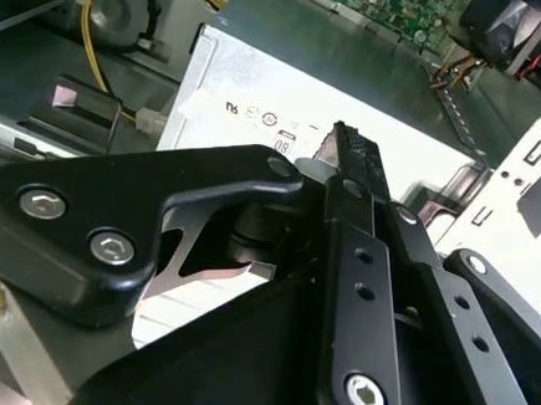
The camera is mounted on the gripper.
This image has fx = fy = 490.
1. Camera-to-point at (504, 56) range? Report lengths in cm. No need to be exact.
around 20 cm
2. From this vantage point, how far off is the point at (429, 204)? Report lengths in cm. No need to be exact.
around 22 cm
3. What's the distance between the point at (353, 257) and the point at (437, 26)? Report lengths in cm. No need to be exact.
around 28 cm
4. how far away is the point at (504, 56) from the point at (453, 400)
Report lengths in cm. No need to be exact.
around 17 cm
